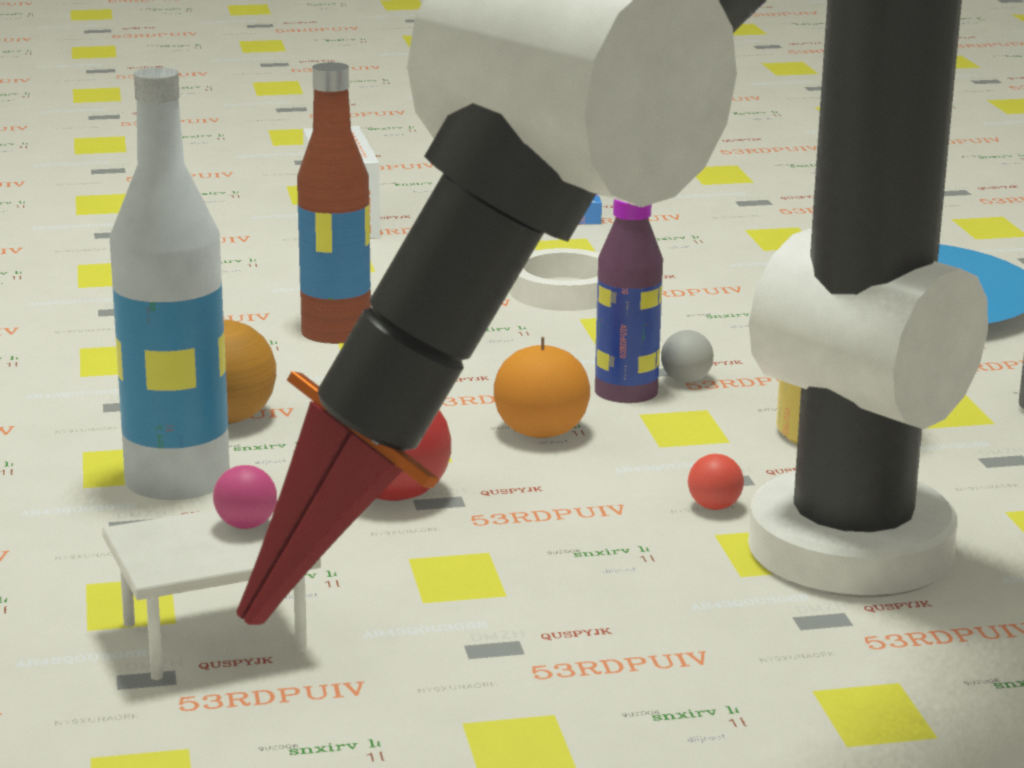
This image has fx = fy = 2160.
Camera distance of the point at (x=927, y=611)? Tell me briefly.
Depth: 1.40 m.
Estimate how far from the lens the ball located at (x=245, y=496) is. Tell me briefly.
Looks like 1.33 m.
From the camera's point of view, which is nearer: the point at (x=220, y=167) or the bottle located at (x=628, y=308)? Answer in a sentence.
Pretty sure it's the bottle located at (x=628, y=308).
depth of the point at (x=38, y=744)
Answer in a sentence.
The camera is 1.24 m from the point at (x=38, y=744).
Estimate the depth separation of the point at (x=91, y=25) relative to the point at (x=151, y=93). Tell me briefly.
Close to 1.44 m.
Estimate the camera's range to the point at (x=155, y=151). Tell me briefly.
Close to 1.47 m.
